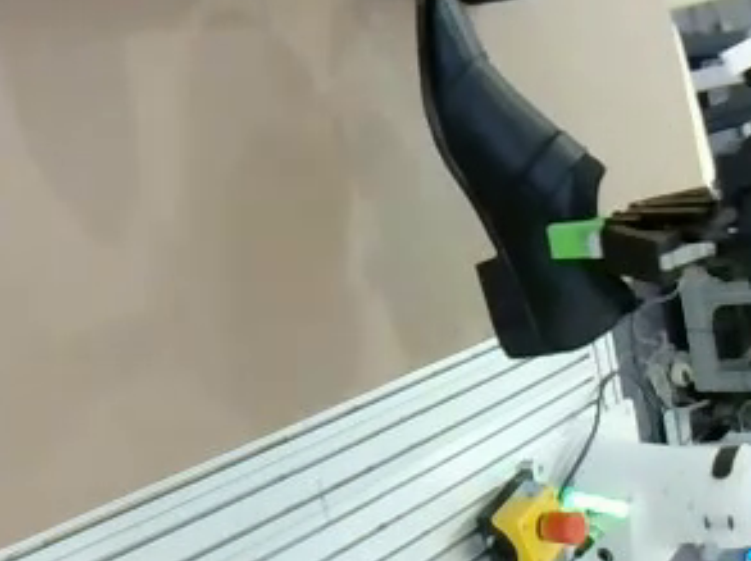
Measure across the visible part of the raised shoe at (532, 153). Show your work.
Actual size ≈ 8.8 cm
Edges: (454, 179), (576, 140)
Size in pixels = √((576 − 454)² + (179 − 140)²) = 128 px
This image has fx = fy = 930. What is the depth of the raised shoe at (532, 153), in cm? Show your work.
Distance from the camera = focal length × actual size / size in pixels = 930 × 8.8 / 128 = 63.9 cm
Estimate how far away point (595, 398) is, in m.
1.14
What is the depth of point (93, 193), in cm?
53.8
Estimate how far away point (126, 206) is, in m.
0.55
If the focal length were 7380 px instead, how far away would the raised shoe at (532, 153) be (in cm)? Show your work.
Distance from the camera = focal length × actual size / size in pixels = 7380 × 8.8 / 128 = 507.4 cm
